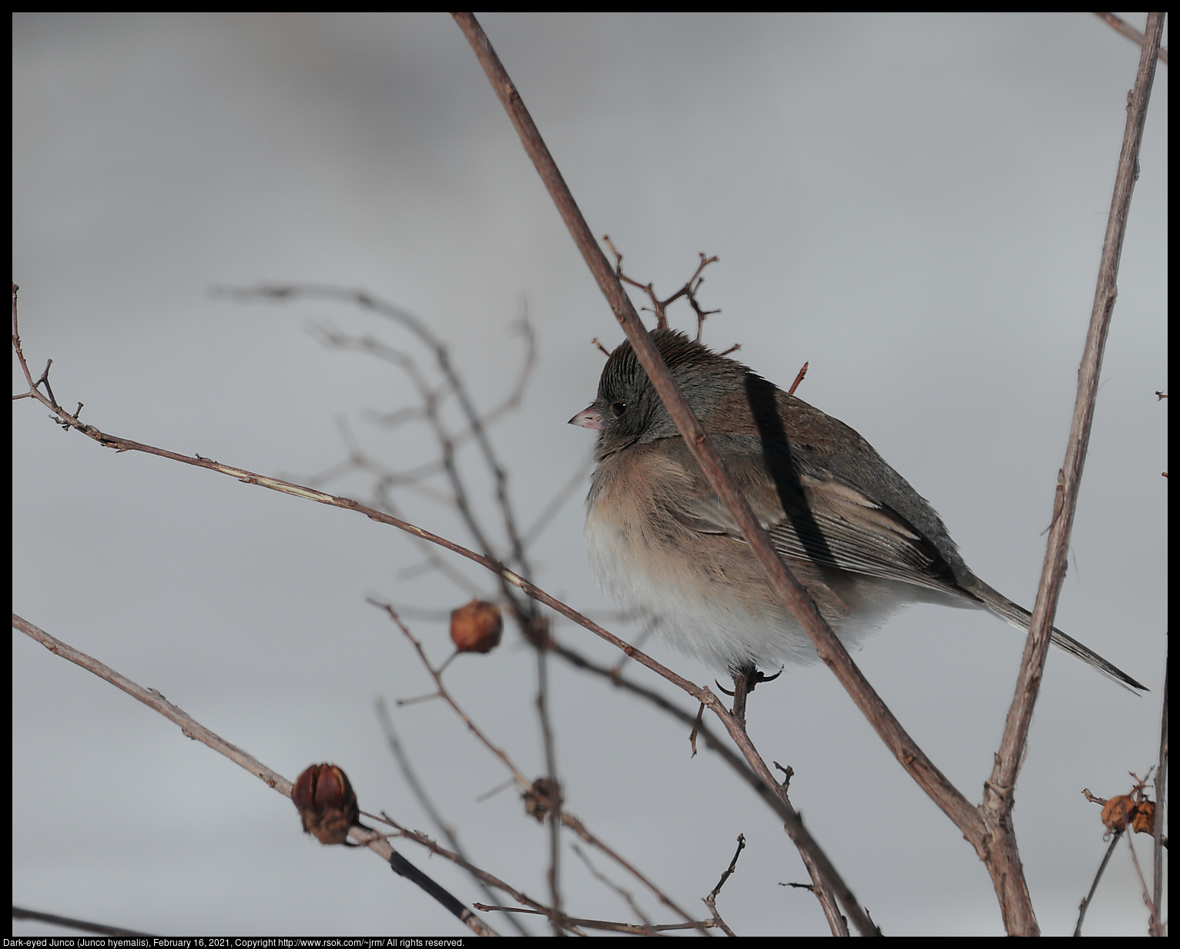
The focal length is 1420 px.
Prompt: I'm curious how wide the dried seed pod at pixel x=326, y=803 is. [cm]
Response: 1.3

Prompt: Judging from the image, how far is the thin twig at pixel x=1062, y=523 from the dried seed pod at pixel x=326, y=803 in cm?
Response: 18.3

